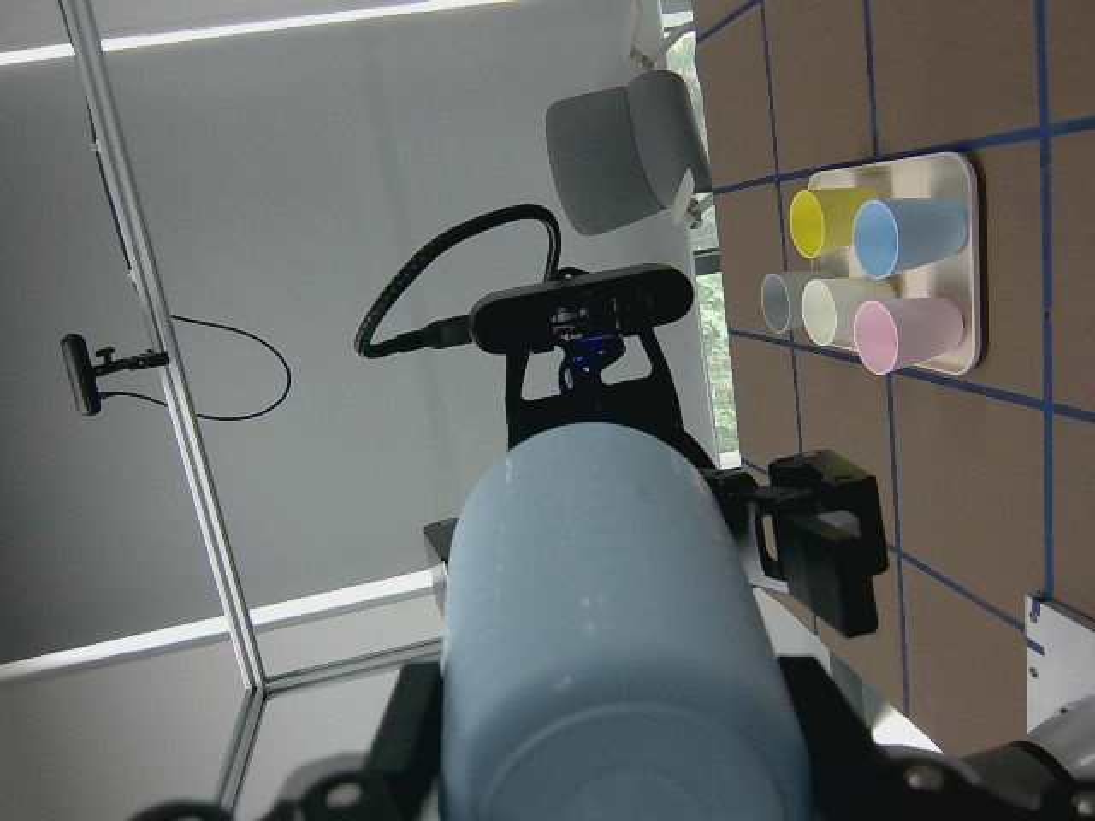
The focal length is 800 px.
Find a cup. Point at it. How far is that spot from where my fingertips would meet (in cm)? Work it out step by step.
Where the fingertips would meet: pixel (609, 699), depth ~ 16.0 cm
Cup: pixel (902, 235), depth ~ 74.0 cm
Forward = object depth - fingertip depth = 74.0 - 16.0 = 58.0 cm
Right of the fingertips ~ 31.7 cm
Down from the fingertips ~ -22.4 cm
Total distance = sqrt(forward**2 + right**2 + down**2) = sqrt(58.0**2 + 31.7**2 + (-22.4)**2) = 69.8 cm
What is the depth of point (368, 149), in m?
2.181
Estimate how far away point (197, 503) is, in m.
1.254
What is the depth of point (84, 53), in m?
1.075
